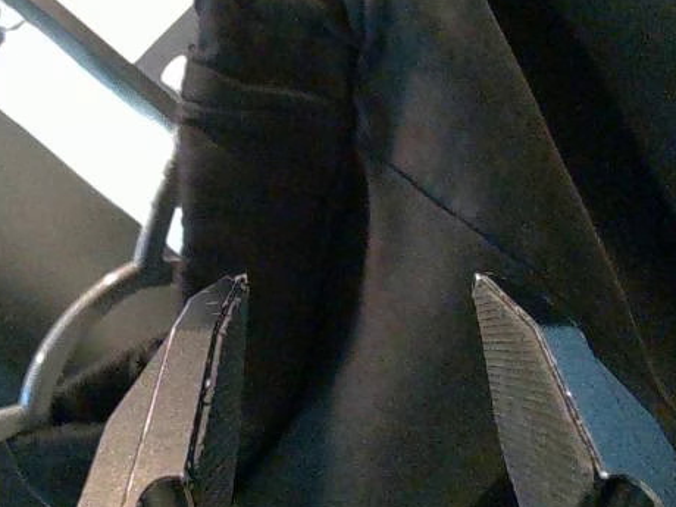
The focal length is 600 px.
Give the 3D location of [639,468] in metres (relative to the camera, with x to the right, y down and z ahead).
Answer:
(0.034, 0.024, 0.071)

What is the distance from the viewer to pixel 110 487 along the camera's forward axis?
70 mm

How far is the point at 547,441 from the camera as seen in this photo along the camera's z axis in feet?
0.277

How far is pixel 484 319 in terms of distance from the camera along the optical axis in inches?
4.36

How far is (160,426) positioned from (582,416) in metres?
0.052

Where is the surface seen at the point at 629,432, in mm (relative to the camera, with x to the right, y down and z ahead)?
(35, 21, 74)

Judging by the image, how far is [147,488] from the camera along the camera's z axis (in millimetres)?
69

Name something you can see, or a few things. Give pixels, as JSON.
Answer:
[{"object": "grey hanger hook", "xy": [75, 338]}]

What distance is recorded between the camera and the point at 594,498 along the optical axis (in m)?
0.074

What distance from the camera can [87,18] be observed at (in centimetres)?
92.3

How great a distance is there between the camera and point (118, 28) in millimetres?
929

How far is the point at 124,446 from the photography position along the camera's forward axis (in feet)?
0.241
